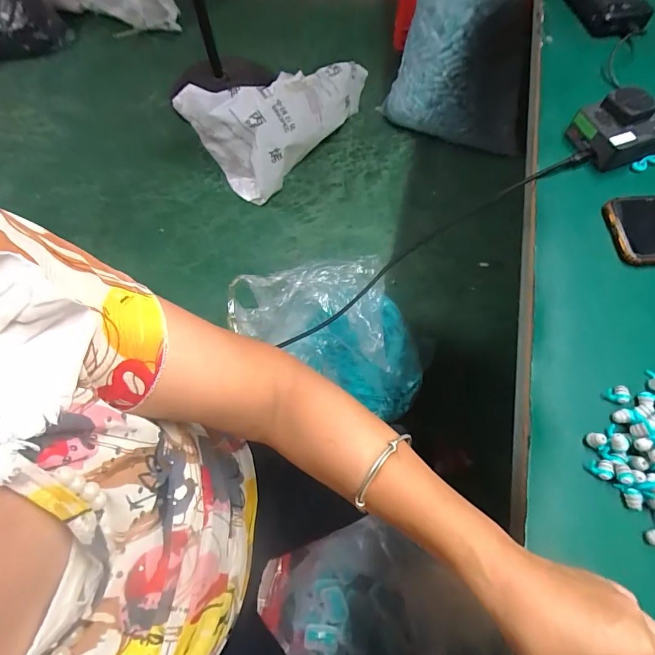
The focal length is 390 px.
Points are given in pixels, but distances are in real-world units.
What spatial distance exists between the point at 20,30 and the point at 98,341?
91.88 inches

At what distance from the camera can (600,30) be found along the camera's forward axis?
593 millimetres

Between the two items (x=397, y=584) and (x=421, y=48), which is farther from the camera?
(x=421, y=48)

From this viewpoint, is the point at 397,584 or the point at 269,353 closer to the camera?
the point at 269,353

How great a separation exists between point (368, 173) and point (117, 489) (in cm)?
131.4

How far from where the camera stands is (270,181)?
1.303 metres

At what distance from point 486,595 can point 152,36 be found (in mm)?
2130

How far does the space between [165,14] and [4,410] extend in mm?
2001

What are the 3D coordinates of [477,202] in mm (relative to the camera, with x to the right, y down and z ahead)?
(498, -415, 1309)

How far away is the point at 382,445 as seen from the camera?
0.288 meters

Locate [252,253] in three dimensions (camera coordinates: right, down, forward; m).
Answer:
(-0.251, -0.249, 1.319)

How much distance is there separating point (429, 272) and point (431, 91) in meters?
0.603

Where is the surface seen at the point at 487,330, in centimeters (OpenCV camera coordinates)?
(40.9, 0.7, 101.5)

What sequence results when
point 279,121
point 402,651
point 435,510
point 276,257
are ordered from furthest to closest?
point 276,257
point 279,121
point 402,651
point 435,510

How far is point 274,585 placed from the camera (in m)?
0.507

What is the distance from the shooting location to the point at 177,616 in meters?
0.287

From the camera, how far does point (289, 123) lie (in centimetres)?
121.8

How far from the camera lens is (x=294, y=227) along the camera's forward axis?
4.330 ft

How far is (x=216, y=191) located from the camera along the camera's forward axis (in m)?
1.361

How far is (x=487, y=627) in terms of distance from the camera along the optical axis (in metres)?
0.620

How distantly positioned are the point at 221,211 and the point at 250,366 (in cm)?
117.1

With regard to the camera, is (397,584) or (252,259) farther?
(252,259)

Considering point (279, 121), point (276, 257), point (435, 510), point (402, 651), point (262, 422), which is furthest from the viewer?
point (276, 257)
